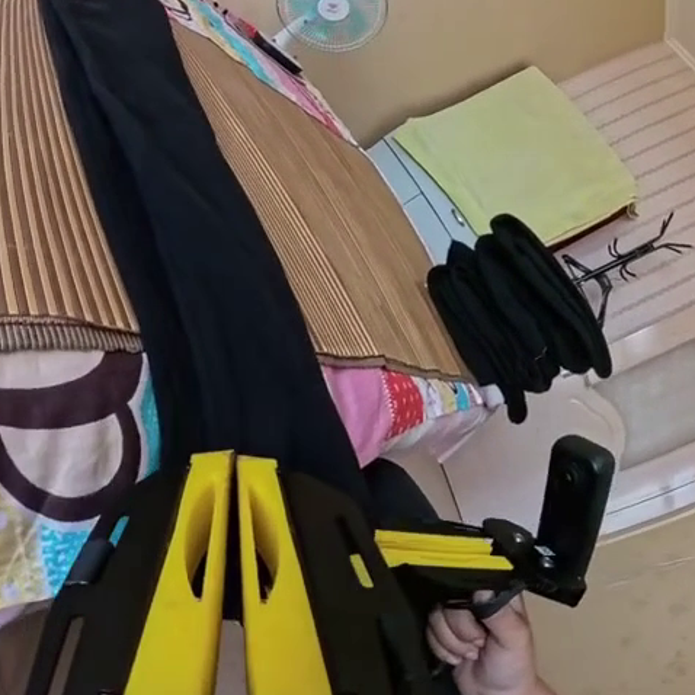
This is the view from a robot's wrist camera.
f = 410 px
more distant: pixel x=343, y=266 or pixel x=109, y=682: pixel x=343, y=266
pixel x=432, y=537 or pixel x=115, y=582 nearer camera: pixel x=115, y=582
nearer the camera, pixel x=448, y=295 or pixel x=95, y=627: pixel x=95, y=627
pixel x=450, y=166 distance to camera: 1.870 metres
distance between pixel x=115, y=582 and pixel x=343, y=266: 0.486 metres
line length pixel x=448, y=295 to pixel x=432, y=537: 0.756 metres
